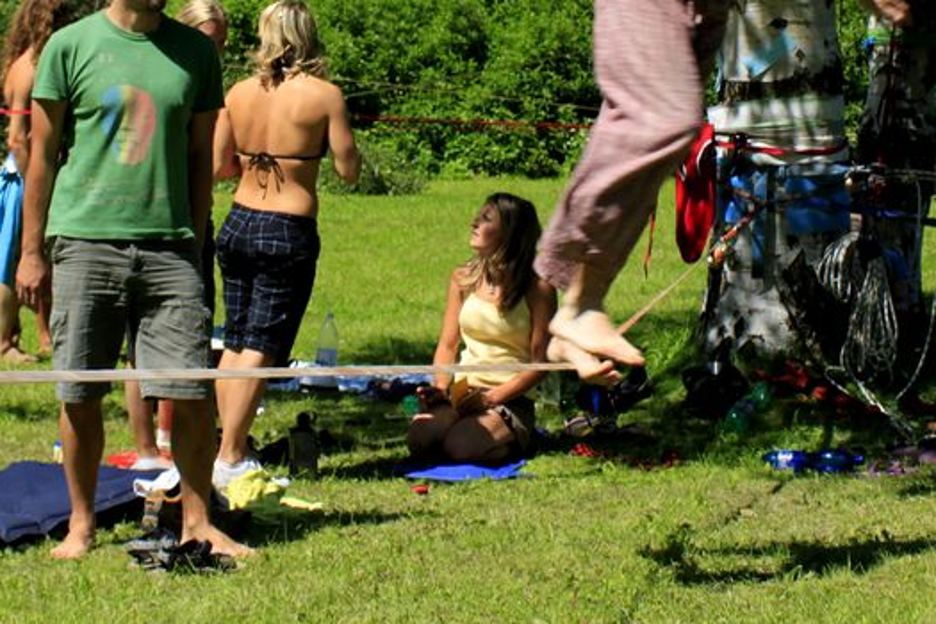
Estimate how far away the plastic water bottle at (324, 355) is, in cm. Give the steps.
Edges: (326, 312), (326, 389)
True size ≈ 38.3 cm
Size in pixels = 389 - 312 = 77 px
Focal length ≈ 1920 px
Depth = focal length * true size / size in pixels = 1920 * 38.3 / 77 = 955.0 cm
